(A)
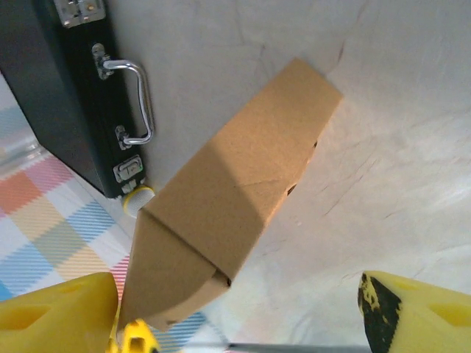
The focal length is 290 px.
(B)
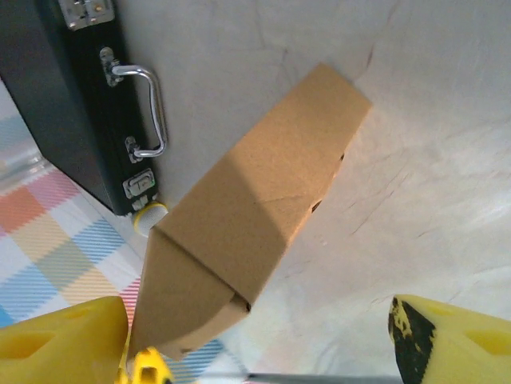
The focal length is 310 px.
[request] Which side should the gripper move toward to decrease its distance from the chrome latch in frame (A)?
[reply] left
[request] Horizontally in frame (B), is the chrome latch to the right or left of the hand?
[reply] left
